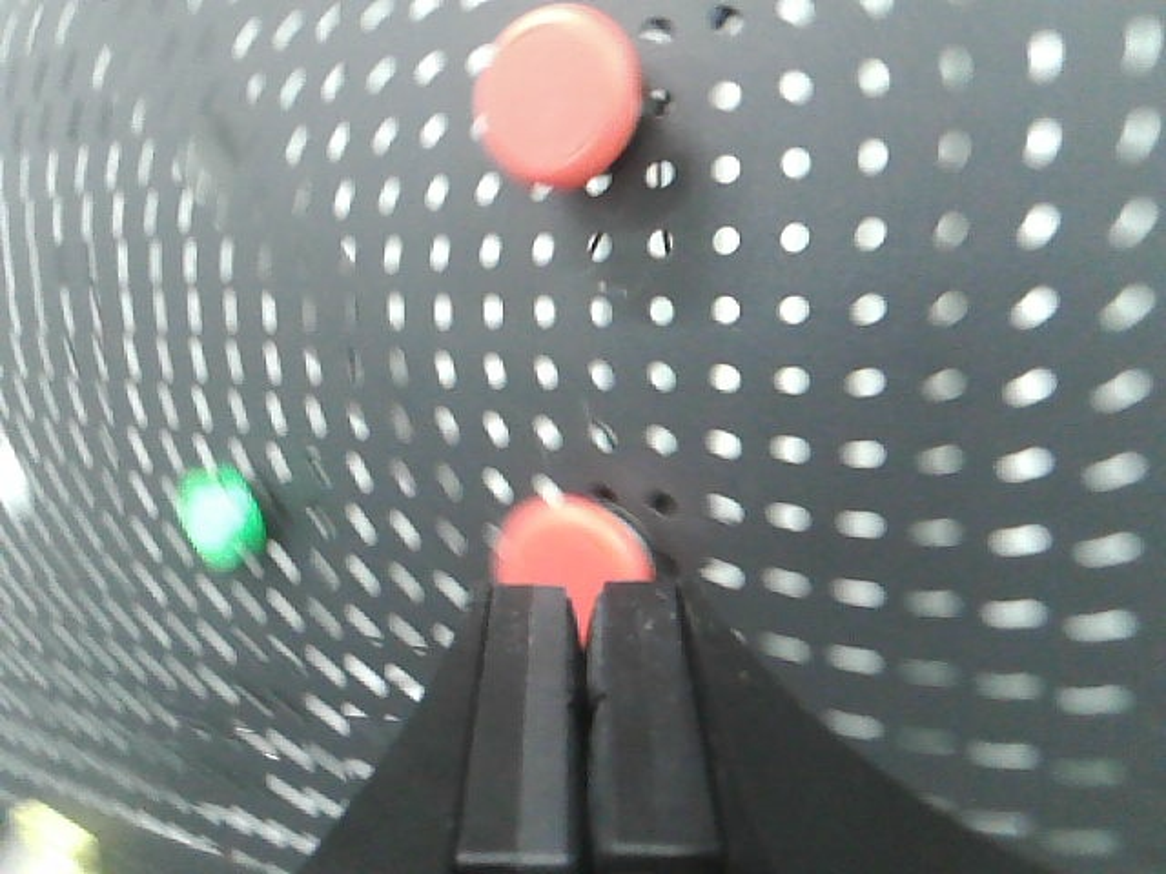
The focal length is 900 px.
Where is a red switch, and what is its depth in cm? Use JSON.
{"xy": [560, 91], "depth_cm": 18.9}
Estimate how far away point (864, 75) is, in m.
0.184
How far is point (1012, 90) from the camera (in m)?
0.174
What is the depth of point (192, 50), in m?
0.261
